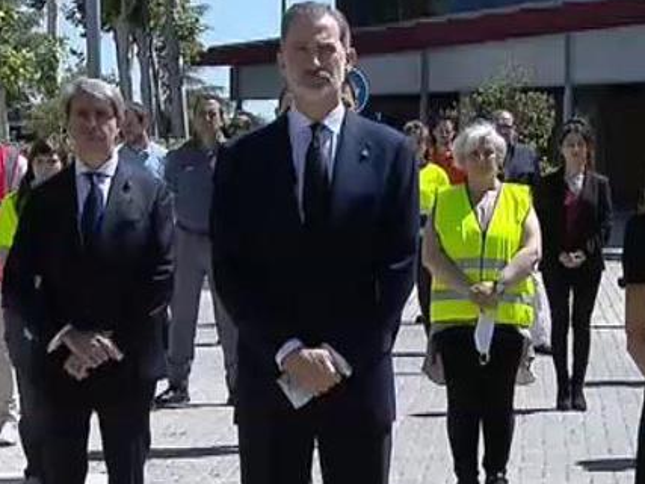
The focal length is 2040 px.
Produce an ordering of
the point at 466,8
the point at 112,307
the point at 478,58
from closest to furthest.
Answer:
the point at 112,307 → the point at 478,58 → the point at 466,8

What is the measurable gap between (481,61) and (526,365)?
35969mm

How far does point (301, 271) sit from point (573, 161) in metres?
7.82

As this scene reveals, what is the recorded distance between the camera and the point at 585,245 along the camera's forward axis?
1383 cm

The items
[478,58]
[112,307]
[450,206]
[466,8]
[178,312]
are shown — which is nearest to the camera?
[112,307]

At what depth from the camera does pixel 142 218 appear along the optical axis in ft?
27.0

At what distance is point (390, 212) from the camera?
640 centimetres

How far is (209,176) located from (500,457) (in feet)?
12.5

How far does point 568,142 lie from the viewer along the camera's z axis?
1397 centimetres

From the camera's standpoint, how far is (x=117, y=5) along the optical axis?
3743 centimetres

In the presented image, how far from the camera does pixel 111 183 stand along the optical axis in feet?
27.0

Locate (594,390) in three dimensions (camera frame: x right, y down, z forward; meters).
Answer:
(2.03, 1.11, 15.23)

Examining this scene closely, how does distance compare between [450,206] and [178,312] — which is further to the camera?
[178,312]

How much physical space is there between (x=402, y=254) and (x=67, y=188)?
7.19 feet

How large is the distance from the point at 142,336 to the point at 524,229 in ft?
10.2

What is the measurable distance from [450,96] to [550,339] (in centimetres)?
3465

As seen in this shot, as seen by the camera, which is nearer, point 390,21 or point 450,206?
point 450,206

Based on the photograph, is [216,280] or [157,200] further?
[157,200]

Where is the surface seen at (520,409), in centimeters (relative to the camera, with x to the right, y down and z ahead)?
(138, 117, 1424)

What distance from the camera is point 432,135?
68.7ft

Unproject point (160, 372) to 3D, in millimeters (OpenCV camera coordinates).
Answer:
(-658, 532, 8329)

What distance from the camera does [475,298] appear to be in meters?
10.2

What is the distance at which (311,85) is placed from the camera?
6.38 metres
